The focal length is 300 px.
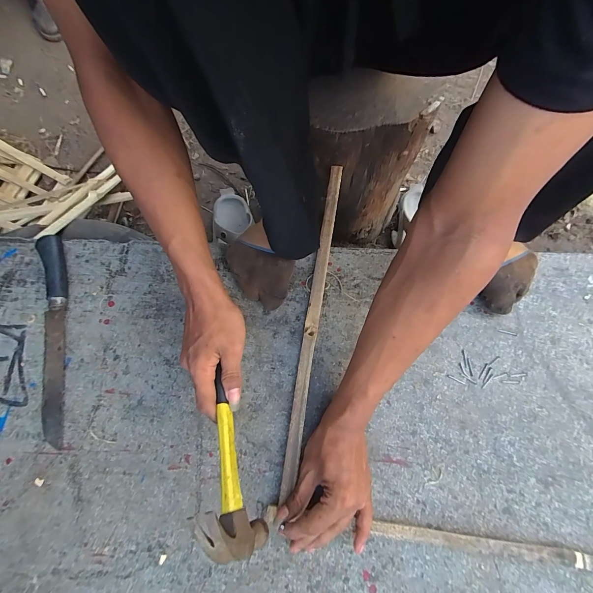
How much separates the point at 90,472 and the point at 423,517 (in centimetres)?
39.5

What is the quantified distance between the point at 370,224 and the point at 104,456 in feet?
2.080

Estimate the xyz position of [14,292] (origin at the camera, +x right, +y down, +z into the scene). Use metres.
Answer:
(-0.421, -0.005, 0.442)

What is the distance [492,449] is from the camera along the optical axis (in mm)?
356

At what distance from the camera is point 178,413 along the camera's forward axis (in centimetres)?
38.1

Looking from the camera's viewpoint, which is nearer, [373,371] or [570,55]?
[570,55]

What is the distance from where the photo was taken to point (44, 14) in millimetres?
979

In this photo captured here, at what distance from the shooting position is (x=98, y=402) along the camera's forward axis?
38.6 cm

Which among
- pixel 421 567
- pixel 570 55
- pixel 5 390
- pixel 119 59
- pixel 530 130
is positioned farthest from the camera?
pixel 5 390

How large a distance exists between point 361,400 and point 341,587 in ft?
0.675

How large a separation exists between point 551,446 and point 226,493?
379 millimetres

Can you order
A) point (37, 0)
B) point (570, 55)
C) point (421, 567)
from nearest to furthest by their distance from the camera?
point (570, 55)
point (421, 567)
point (37, 0)

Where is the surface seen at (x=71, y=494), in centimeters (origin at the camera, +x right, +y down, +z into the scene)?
(-26.6, 23.3, 35.0)

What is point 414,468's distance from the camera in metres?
0.353

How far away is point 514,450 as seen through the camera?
35.6 cm

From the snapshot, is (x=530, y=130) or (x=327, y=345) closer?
(x=530, y=130)

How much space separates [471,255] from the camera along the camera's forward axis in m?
0.225

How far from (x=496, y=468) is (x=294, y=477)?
238mm

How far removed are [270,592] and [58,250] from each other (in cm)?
53.1

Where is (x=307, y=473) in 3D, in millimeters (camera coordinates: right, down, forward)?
(11, 188, 315)

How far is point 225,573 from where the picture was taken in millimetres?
323

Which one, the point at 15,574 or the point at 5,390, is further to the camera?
the point at 5,390

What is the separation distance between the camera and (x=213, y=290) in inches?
12.53
